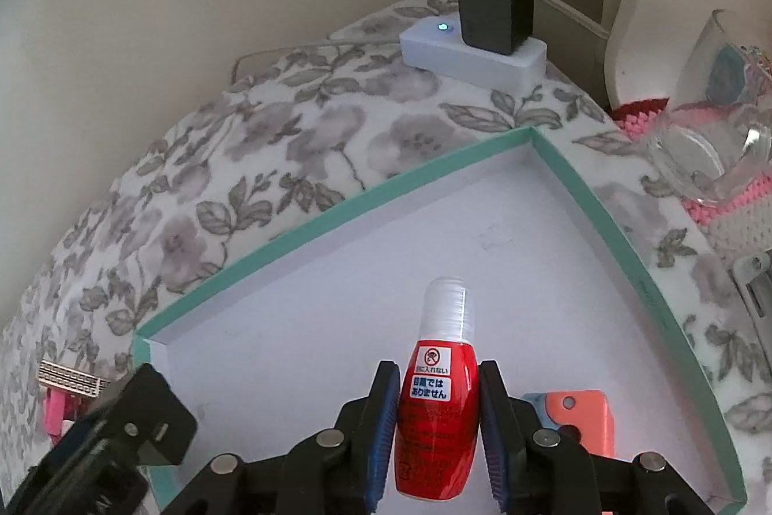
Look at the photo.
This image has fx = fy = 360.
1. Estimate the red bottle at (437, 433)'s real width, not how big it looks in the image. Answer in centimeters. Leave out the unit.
2.4
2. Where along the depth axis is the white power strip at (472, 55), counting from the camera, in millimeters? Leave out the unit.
222
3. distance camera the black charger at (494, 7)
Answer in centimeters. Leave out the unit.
17.8
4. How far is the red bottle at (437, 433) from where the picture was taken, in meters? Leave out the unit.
0.098
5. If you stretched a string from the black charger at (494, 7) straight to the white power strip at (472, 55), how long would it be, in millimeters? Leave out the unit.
47
